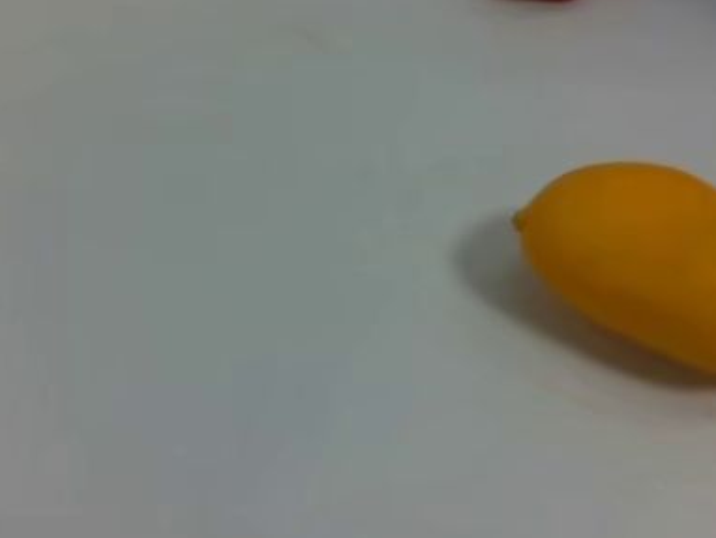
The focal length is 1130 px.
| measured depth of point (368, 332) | 42.7cm |
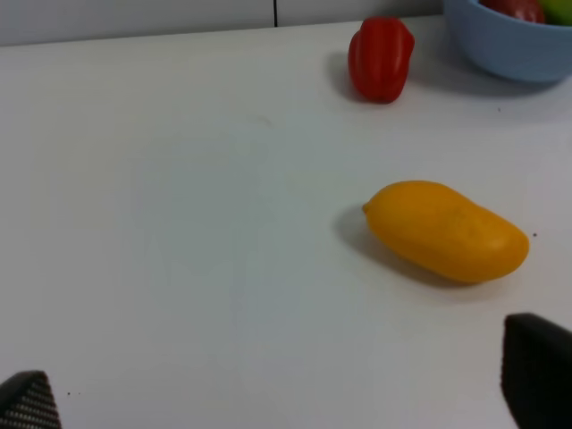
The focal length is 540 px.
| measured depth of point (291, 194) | 47.6cm |
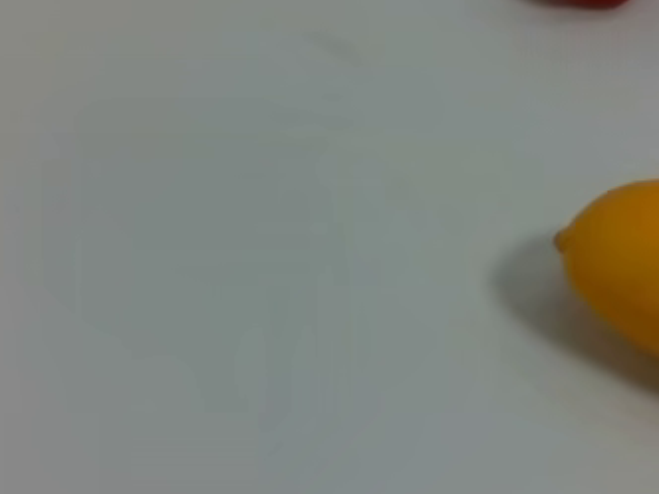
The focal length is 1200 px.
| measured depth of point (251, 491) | 39.2cm |
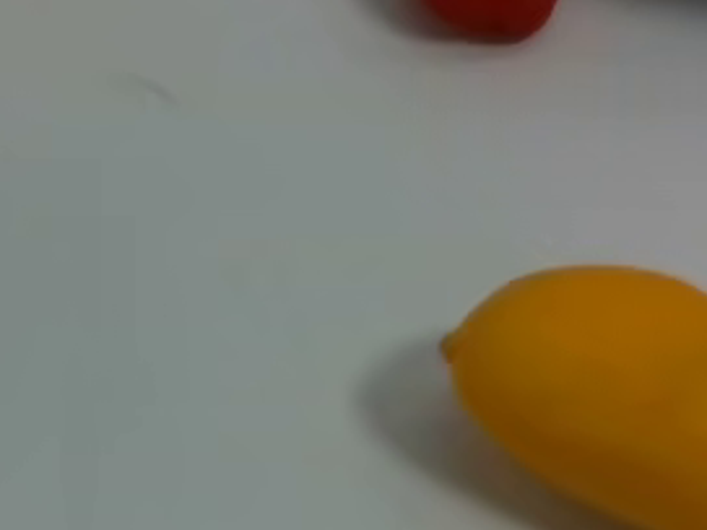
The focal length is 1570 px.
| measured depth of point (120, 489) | 42.3cm |
